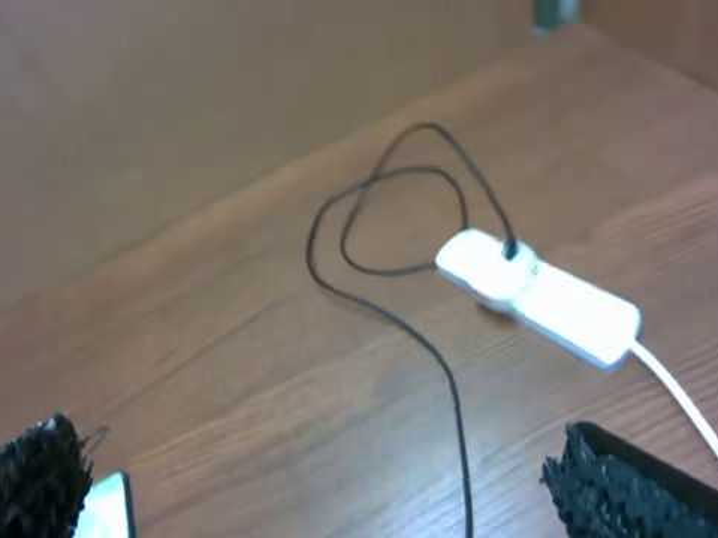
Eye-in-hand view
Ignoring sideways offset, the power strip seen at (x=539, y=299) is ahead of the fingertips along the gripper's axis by 14 in.
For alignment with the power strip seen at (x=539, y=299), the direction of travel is right.
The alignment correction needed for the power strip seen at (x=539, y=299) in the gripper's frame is 8 in right and 6 in down.
